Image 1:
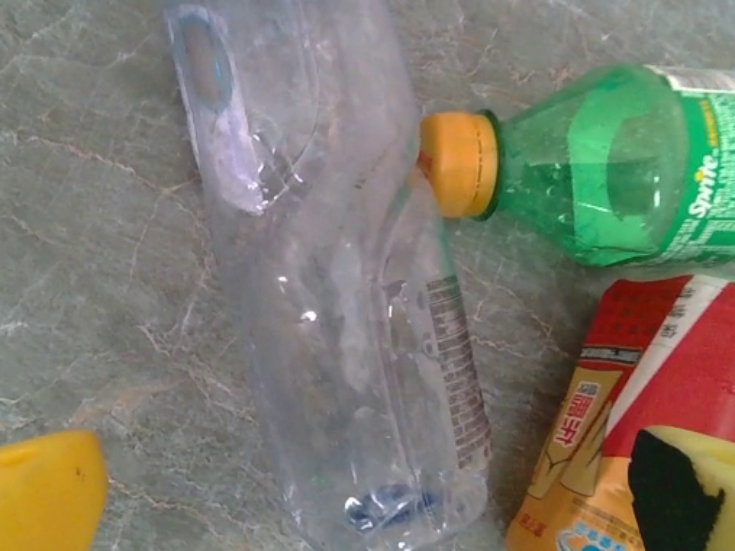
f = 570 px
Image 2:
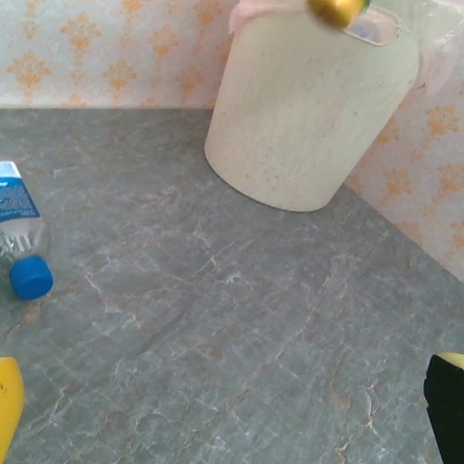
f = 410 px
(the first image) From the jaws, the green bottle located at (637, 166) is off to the right as seen in the photo.
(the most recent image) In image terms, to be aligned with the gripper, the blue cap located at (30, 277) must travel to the right.
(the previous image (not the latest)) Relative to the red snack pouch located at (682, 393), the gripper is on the left.
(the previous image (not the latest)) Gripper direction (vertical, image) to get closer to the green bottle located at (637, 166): up.
